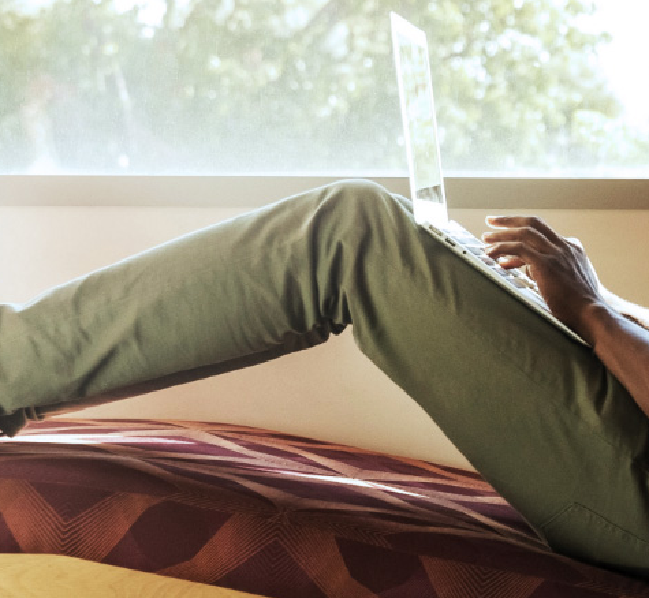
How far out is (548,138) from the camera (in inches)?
77.9

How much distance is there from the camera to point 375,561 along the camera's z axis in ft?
3.16

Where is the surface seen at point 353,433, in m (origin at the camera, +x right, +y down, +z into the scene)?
(0.05, 0.23, 1.92)

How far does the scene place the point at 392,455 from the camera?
73.7 inches

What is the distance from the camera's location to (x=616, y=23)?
196 centimetres

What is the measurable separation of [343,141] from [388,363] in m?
0.97

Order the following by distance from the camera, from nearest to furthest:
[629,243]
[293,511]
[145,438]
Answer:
[293,511]
[145,438]
[629,243]

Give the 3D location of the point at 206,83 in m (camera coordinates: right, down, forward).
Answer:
(-0.20, -0.38, 2.03)

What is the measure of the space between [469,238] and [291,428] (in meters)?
0.77

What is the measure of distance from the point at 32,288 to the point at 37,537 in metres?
1.04

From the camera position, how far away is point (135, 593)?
0.97 meters

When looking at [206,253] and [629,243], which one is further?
[629,243]

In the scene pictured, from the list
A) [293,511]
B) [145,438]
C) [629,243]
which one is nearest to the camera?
[293,511]

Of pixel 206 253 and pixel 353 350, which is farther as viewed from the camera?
pixel 353 350

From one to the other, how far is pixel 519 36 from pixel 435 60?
0.15 m

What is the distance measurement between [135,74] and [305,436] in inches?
27.7

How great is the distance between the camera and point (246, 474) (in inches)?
45.2

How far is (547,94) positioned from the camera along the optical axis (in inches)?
77.9

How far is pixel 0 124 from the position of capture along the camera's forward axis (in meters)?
2.06

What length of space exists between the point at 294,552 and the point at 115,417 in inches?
41.4

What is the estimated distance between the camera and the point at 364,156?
201 centimetres

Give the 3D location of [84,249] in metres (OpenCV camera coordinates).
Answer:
(-0.40, -0.08, 1.96)

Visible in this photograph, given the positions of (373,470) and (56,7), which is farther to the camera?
(56,7)
